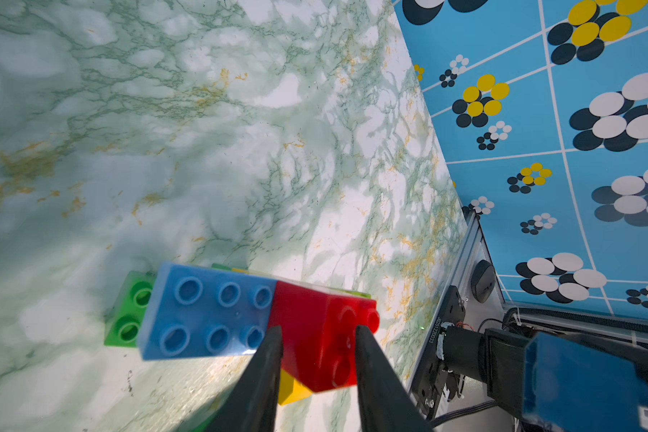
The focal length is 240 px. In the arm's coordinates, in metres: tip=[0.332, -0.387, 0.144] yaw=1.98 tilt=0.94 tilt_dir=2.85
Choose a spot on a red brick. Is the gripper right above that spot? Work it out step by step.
Red brick: at (315, 336)
Spot straight below the gripper: (313, 339)
Offset right in the picture: about -0.004 m
Offset up in the picture: about 0.003 m
Picture right, in the arm's axes = (cos(yaw), sin(yaw)) = (cos(1.98), sin(1.98)) = (-0.398, 0.917)
Picture up, in the arm's axes = (-sin(yaw), cos(yaw)) = (-0.917, -0.398)
Move = offset right * picture right + offset up * picture up = -0.004 * (-0.398, 0.917) + 0.003 * (-0.917, -0.398) = (-0.001, -0.005) m
New position = tip + move = (0.332, -0.387) + (-0.001, -0.005) = (0.331, -0.392) m
Distance to move = sqrt((-0.001)^2 + (-0.005)^2) = 0.005 m
Lined up (within 0.02 m)? 0.005 < 0.02, so yes
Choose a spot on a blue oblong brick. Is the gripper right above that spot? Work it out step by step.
Blue oblong brick: at (207, 314)
Spot straight below the gripper: (313, 339)
Offset right in the picture: about -0.034 m
Offset up in the picture: about 0.009 m
Picture right, in the arm's axes = (cos(yaw), sin(yaw)) = (cos(1.98), sin(1.98)) = (-0.398, 0.917)
Picture up, in the arm's axes = (-sin(yaw), cos(yaw)) = (-0.917, -0.398)
Move = offset right * picture right + offset up * picture up = -0.034 * (-0.398, 0.917) + 0.009 * (-0.917, -0.398) = (0.005, -0.035) m
New position = tip + move = (0.332, -0.387) + (0.005, -0.035) = (0.337, -0.422) m
Distance to move = sqrt(0.005^2 + (-0.035)^2) = 0.035 m
Lined up (within 0.02 m)? 0.035 >= 0.02, so no
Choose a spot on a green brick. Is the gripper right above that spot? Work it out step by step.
Green brick: at (128, 310)
Spot straight below the gripper: (313, 339)
Offset right in the picture: about -0.053 m
Offset up in the picture: about 0.003 m
Picture right, in the arm's axes = (cos(yaw), sin(yaw)) = (cos(1.98), sin(1.98)) = (-0.398, 0.917)
Picture up, in the arm's axes = (-sin(yaw), cos(yaw)) = (-0.917, -0.398)
Move = offset right * picture right + offset up * picture up = -0.053 * (-0.398, 0.917) + 0.003 * (-0.917, -0.398) = (0.018, -0.050) m
New position = tip + move = (0.332, -0.387) + (0.018, -0.050) = (0.350, -0.437) m
Distance to move = sqrt(0.018^2 + (-0.050)^2) = 0.053 m
Lined up (within 0.02 m)? 0.053 >= 0.02, so no
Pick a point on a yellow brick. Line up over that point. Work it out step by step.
Yellow brick: at (289, 389)
Spot straight below the gripper: (313, 339)
Offset right in the picture: about 0.063 m (measured in the arm's xy plane; from this camera angle, the point appears left of the landing spot)
Offset up in the picture: about -0.071 m
Picture right, in the arm's axes = (cos(yaw), sin(yaw)) = (cos(1.98), sin(1.98)) = (-0.398, 0.917)
Picture up, in the arm's axes = (-sin(yaw), cos(yaw)) = (-0.917, -0.398)
Move = offset right * picture right + offset up * picture up = 0.063 * (-0.398, 0.917) + (-0.071) * (-0.917, -0.398) = (0.040, 0.086) m
New position = tip + move = (0.332, -0.387) + (0.040, 0.086) = (0.372, -0.301) m
Distance to move = sqrt(0.040^2 + 0.086^2) = 0.095 m
Lined up before moving (within 0.02 m)? 0.095 >= 0.02, so no
